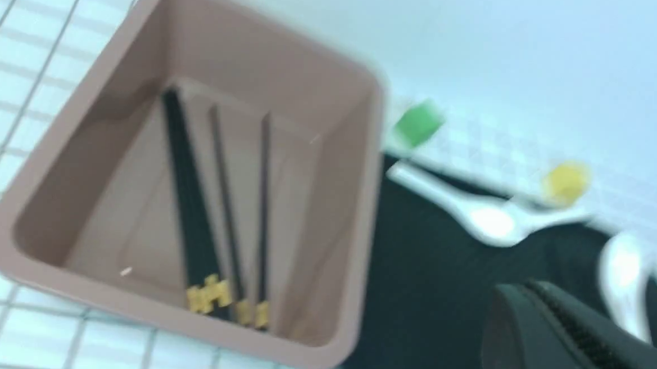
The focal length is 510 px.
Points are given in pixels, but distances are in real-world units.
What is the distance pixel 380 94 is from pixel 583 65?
0.304 metres

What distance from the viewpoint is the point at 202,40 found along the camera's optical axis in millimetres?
481

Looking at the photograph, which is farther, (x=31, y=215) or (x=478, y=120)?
(x=478, y=120)

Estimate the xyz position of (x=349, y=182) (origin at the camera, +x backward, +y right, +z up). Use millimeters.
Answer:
(-433, 18, 1)

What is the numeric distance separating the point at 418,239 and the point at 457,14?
257 mm

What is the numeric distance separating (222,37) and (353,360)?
313mm

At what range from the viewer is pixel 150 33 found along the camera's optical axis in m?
0.424

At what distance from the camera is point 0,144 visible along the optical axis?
39.8cm

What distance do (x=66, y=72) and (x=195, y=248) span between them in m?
0.208

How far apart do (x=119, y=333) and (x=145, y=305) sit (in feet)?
0.303

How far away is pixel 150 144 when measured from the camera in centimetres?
45.9

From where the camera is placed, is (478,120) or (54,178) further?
(478,120)

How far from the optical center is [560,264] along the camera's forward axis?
0.615m

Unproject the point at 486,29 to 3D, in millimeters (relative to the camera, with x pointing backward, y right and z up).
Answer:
(-591, 181, 178)

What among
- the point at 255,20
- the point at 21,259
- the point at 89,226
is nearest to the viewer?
the point at 21,259

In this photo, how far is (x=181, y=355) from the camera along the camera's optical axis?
36.5 centimetres

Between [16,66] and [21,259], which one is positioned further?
[16,66]

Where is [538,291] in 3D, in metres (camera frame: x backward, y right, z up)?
(-0.111, 0.046, -0.023)

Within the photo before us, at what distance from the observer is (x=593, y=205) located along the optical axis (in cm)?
73.9

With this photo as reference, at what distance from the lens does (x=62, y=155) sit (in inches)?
12.53

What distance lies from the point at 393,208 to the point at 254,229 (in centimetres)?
16.1

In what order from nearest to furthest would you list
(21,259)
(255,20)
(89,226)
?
(21,259)
(89,226)
(255,20)

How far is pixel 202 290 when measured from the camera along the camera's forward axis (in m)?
0.395
